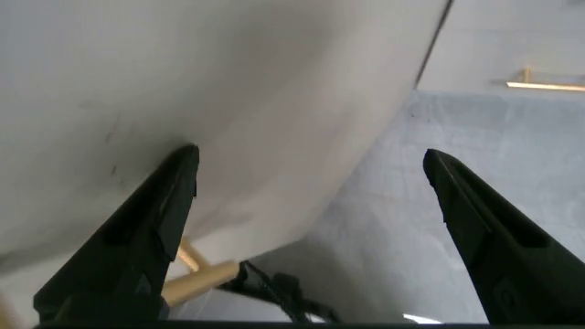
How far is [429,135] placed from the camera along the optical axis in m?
0.74

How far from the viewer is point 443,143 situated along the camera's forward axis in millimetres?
730

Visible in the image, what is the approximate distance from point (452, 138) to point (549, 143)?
20.4 cm

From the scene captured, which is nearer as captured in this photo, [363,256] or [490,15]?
[490,15]

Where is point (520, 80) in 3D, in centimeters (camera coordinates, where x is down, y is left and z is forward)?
(-15.3, -43.2, 55.6)

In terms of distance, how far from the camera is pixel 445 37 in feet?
1.56

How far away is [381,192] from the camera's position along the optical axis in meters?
0.74

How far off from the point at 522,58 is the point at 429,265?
18.10 inches

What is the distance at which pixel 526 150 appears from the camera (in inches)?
26.85

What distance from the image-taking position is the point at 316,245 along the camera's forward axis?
75.7cm

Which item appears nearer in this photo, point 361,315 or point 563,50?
point 563,50

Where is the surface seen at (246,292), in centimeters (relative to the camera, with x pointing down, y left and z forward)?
(23.1, 7.9, 52.5)

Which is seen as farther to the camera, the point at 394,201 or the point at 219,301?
the point at 394,201

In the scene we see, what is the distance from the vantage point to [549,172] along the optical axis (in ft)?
2.18

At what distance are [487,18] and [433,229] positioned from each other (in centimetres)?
46.2

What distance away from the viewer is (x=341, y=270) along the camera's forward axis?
731 mm

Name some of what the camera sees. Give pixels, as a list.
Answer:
- door (228, 109)
- handle (197, 280)

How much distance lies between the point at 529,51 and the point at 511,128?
27.7 cm
